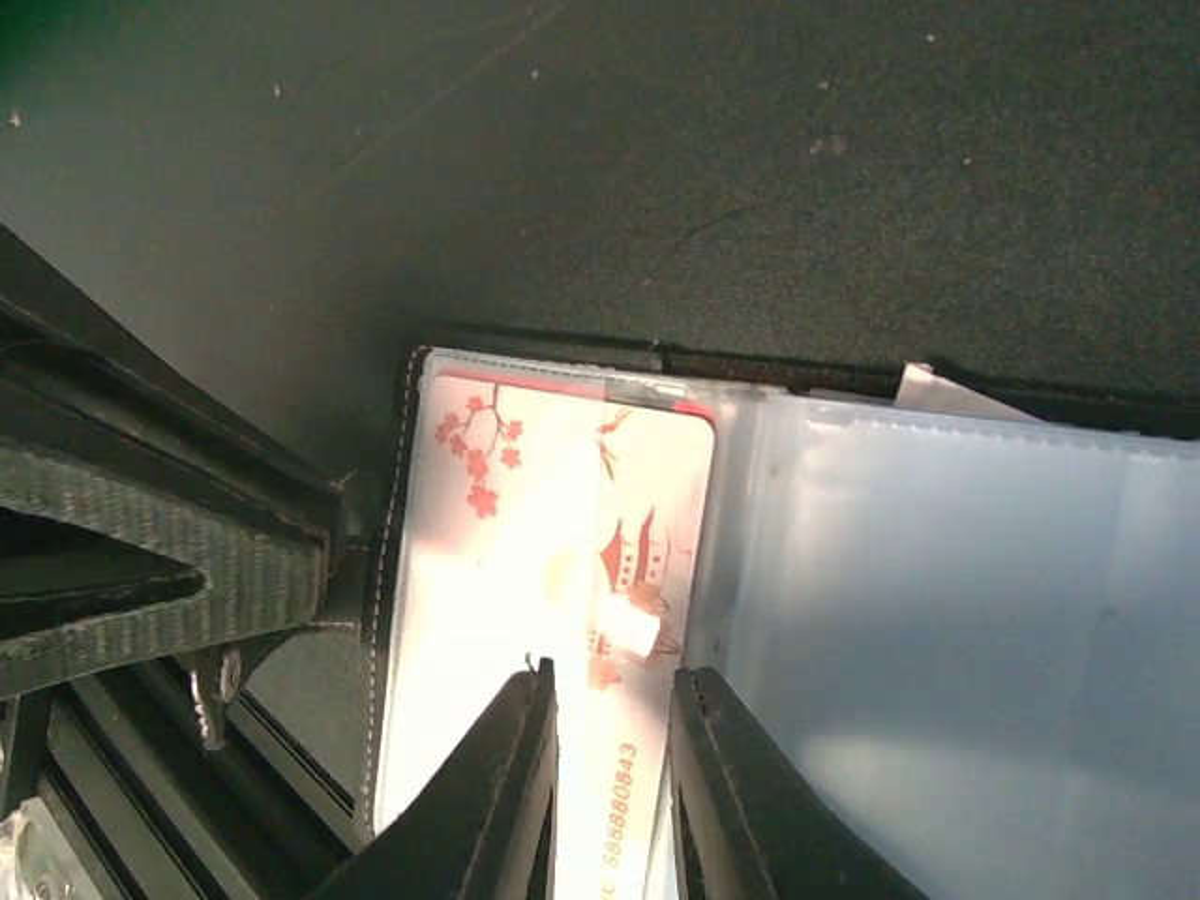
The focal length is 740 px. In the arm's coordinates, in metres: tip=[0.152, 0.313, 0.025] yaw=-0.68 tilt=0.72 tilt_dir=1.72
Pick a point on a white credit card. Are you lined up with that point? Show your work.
White credit card: at (552, 533)
Spot straight below the gripper: (657, 684)
Gap right in the image: about -0.018 m
Gap up in the image: about 0.021 m
Image right, in the arm's axes = (cos(yaw), sin(yaw)) = (cos(-0.68), sin(-0.68)) = (0.778, -0.629)
Image up, in the arm's axes = (-sin(yaw), cos(yaw)) = (0.629, 0.778)
Move = gap right * image right + gap up * image up = -0.018 * (0.778, -0.629) + 0.021 * (0.629, 0.778) = (-0.001, 0.028) m
Target = tip + move = (0.152, 0.313) + (-0.001, 0.028) = (0.151, 0.341) m
Distance to move = sqrt((-0.001)^2 + 0.028^2) = 0.028 m
Lined up (within 0.02 m)? 0.028 >= 0.02, so no
